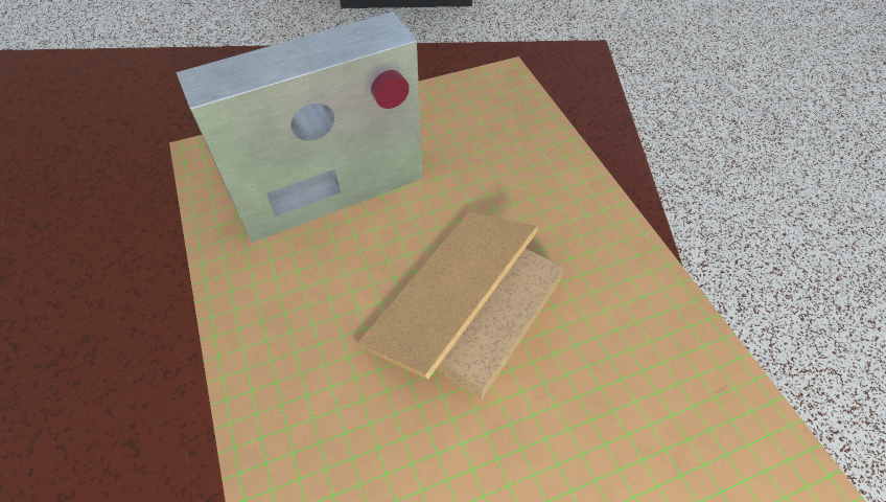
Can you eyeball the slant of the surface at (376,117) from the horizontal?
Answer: 90 deg
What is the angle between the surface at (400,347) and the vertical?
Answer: 69 deg
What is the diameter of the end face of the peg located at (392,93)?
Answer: 1 inch
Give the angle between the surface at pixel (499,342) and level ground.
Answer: 0 deg
